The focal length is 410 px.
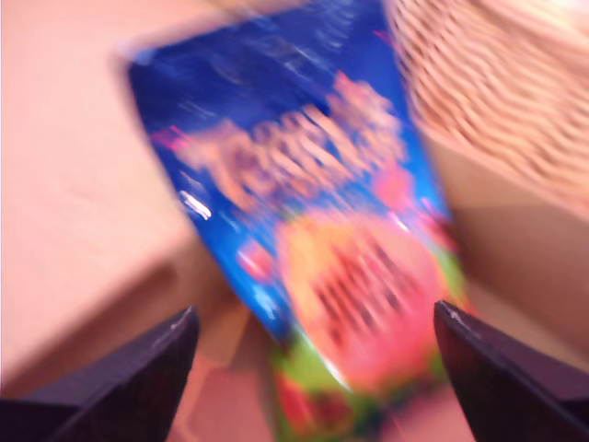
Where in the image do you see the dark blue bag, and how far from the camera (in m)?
(304, 212), 0.156 m

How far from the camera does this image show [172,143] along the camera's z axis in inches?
6.47

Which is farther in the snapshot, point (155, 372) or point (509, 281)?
point (509, 281)

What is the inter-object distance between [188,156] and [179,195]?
0.72 inches

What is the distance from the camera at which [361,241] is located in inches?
6.22

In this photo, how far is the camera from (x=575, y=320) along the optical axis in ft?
0.576

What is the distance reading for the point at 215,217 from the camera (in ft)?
0.491

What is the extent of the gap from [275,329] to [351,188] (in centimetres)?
6.2

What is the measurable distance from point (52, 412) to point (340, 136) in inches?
5.40

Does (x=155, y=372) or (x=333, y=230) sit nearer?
(x=155, y=372)

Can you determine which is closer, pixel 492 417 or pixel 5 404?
pixel 5 404

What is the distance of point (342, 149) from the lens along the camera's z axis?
171 mm

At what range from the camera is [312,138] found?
172 millimetres

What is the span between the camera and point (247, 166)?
0.162 metres

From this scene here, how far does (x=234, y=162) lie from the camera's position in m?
0.162

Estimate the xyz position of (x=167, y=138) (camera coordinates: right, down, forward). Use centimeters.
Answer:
(-5.3, -3.5, 16.5)

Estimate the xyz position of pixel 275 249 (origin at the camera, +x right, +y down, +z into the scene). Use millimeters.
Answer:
(-9, 8, 150)

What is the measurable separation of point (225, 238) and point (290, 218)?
25 mm
